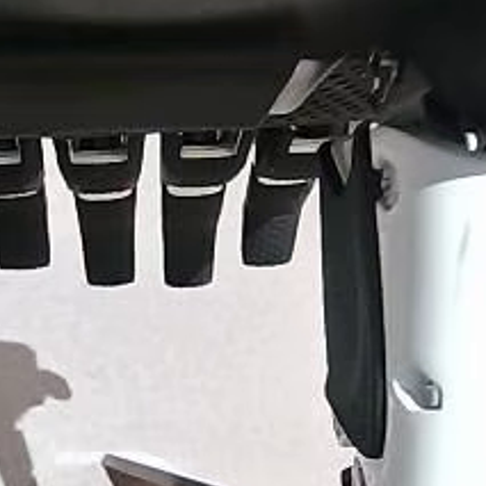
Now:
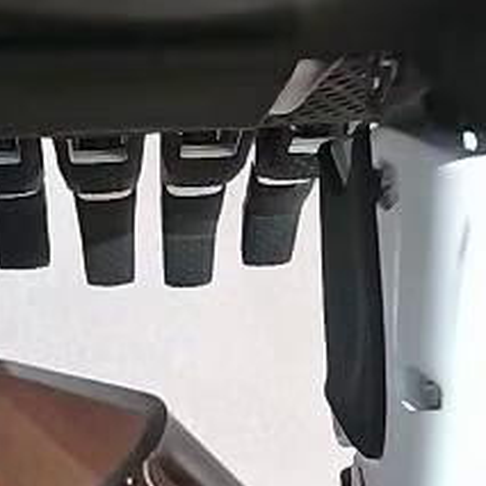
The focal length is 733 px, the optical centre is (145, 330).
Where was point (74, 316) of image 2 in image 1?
[198, 399]
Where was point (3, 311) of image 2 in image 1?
[130, 409]
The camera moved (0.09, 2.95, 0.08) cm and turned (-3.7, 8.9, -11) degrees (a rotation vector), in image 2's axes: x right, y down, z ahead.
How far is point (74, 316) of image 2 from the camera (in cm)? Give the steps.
Match in image 1: (198, 399)
Lens distortion: small
Corrected for the turn = (198, 399) rotated by (3.7, -8.9, 11) degrees = (75, 350)
Disparity in y = 350 − 316 = 34 px
Pixels from centre = 350 − 330 = 20 px
Depth = (focal length × move down − pixels from centre × move ahead) ÷ disparity = (733 × 2.95 − 20 × 0.08) ÷ 34 = (2162.35 − 1.6) ÷ 34 = 2160.75 ÷ 34 = 63.6 cm
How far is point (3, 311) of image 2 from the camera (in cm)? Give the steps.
Match in image 1: (130, 409)
Lens distortion: small
Corrected for the turn = (130, 409) rotated by (3.7, -8.9, 11) degrees = (5, 347)
Disparity in y = 347 − 311 = 36 px
Pixels from centre = 347 − 330 = 17 px
Depth = (focal length × move down − pixels from centre × move ahead) ÷ disparity = (733 × 2.95 − 17 × 0.08) ÷ 36 = (2162.35 − 1.36) ÷ 36 = 2160.99 ÷ 36 = 60.0 cm
